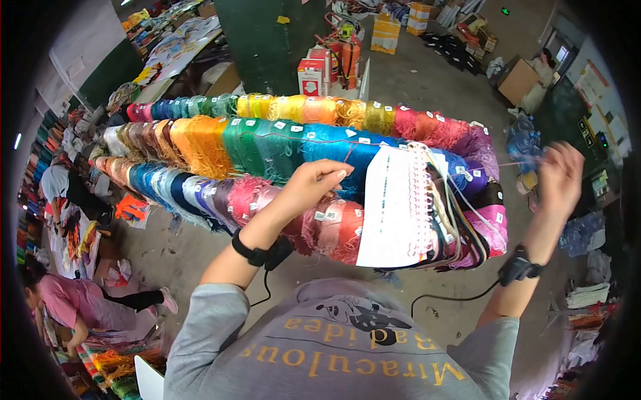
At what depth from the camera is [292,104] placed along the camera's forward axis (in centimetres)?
65.8

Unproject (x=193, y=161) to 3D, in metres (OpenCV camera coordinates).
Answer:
(-0.488, -0.156, 0.652)

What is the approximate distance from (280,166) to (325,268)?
102.4 cm

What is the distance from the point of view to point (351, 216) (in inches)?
18.69

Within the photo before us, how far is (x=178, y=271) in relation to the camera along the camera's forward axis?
1.30 meters

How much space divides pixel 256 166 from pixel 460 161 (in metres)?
0.62

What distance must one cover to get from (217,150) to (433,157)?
654 millimetres

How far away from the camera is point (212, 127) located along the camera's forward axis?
1.735 feet

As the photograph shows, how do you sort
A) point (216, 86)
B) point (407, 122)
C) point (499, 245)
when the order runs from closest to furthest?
point (499, 245) < point (407, 122) < point (216, 86)

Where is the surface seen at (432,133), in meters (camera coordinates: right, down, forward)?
(0.384, -0.244, 0.621)

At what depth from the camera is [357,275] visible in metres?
1.40

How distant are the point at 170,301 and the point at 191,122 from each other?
1503 millimetres

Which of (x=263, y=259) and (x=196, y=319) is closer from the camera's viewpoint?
(x=196, y=319)

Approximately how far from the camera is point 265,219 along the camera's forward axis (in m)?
0.30

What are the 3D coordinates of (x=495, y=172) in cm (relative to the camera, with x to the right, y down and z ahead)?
(54.1, -9.6, 47.2)

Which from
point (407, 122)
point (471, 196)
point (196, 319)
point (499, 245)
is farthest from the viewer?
point (407, 122)

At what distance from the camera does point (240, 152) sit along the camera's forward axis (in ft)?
1.90

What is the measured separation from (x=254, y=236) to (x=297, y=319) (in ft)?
0.46

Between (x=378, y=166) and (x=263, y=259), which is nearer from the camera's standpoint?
(x=263, y=259)

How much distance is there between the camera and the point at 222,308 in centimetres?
26.1

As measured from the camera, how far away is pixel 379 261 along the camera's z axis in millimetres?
450

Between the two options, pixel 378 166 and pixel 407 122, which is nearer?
pixel 378 166

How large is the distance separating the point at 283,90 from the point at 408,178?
1072 millimetres
